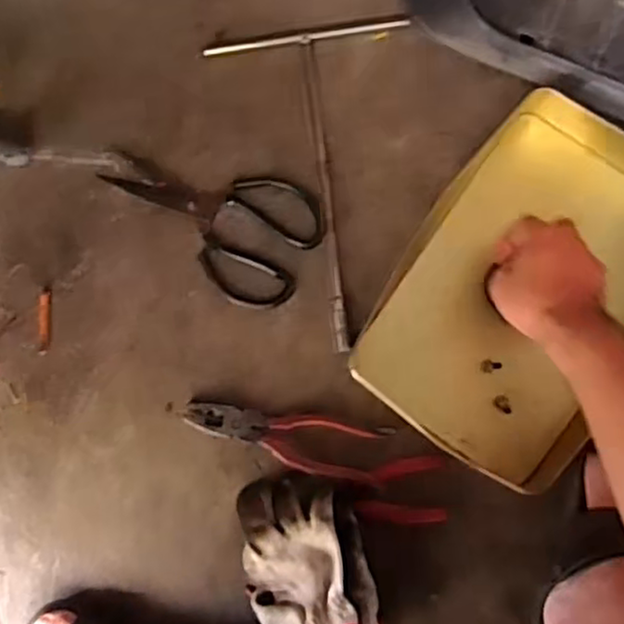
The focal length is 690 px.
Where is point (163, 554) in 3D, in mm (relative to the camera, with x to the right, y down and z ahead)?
(-143, 235, 645)

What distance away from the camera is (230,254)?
0.664 m

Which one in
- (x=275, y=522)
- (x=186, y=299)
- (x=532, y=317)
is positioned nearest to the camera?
(x=532, y=317)

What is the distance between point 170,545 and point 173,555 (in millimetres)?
11

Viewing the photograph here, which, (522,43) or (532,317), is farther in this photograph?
(522,43)

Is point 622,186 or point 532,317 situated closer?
point 532,317

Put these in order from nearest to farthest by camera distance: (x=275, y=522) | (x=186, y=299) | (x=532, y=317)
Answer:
1. (x=532, y=317)
2. (x=275, y=522)
3. (x=186, y=299)

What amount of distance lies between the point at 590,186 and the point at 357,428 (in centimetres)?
31.0

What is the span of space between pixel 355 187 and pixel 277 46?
0.518 feet

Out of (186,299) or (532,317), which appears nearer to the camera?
(532,317)

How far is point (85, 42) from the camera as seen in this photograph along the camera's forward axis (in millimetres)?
705

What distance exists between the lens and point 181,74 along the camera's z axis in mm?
693

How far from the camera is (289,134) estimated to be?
26.68 inches

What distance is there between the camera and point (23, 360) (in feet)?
2.167

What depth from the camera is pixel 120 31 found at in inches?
27.72

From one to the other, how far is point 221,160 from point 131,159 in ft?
0.284

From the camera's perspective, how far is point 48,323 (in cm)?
66.7

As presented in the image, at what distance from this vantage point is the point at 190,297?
0.665 meters

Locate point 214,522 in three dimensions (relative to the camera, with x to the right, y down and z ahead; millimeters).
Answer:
(-94, 203, 644)

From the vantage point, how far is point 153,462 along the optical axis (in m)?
0.649

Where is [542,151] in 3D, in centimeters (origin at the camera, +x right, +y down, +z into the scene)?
(21.3, -14.5, 66.1)

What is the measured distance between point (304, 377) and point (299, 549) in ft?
0.517

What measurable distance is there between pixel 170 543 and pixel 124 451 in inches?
3.91
